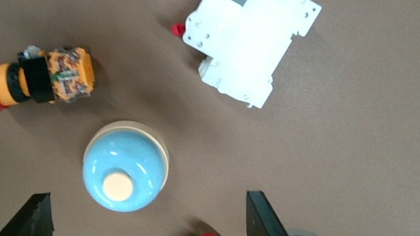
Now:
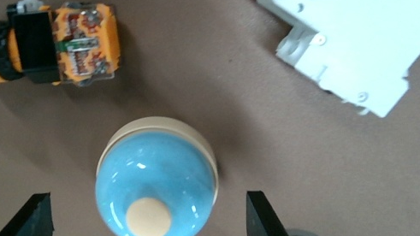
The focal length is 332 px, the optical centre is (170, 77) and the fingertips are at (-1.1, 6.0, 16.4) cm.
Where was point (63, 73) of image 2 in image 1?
[56, 94]
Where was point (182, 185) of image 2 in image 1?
[140, 163]
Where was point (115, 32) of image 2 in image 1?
[90, 64]
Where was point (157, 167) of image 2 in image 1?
[123, 152]
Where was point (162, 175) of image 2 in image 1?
[126, 158]
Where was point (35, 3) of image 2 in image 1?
[35, 50]
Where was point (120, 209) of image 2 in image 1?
[99, 182]
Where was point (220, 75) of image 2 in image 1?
[164, 88]
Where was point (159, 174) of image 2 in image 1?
[124, 157]
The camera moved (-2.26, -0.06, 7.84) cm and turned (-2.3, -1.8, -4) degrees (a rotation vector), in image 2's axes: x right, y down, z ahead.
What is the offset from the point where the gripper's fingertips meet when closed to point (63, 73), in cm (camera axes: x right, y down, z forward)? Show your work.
Same point in image 1: (56, 94)
Lens distortion: small
With the camera's turn undone = (56, 94) rotated by (2.3, 1.8, 4) degrees = (67, 73)
Shift in x = 67 - 63 = 4 px, too small to triangulate
Depth by eye ~ 14.5 cm
Right of the camera = (x - centre x) * depth / focal length = (63 - 170) * 14.5 / 332 = -4.7 cm
Down from the camera = (y - centre y) * depth / focal length = (73 - 77) * 14.5 / 332 = -0.2 cm
From the fingertips = (right, down, depth) - fingertips = (-4.7, -0.2, 14.5) - (-1.1, 6.0, 16.4) = (-3.6, -6.2, -1.9) cm
Between the fingers? no
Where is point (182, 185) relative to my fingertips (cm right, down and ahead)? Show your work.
Same point in image 1: (140, 163)
Lens distortion: small
With the camera's turn undone = (140, 163) rotated by (2.3, 1.8, 4) degrees = (145, 147)
Shift in y = 147 - 185 = -38 px
Pixels from centre = 147 - 77 = 70 px
Depth = (focal length * move down - pixels from centre * move ahead) / shift = (332 * (-0.06) - 70 * 7.84) / (-38) = (-19.92 - 548.8) / (-38) = -568.72 / (-38) = 15.0 cm
Right of the camera = (x - centre x) * depth / focal length = (182 - 170) * 15.0 / 332 = 0.5 cm
Down from the camera = (y - centre y) * depth / focal length = (185 - 77) * 15.0 / 332 = 4.9 cm
From the fingertips = (right, down, depth) - fingertips = (0.5, 4.9, 15.0) - (-1.1, 6.0, 16.4) = (1.6, -1.1, -1.4) cm
Between the fingers? maybe
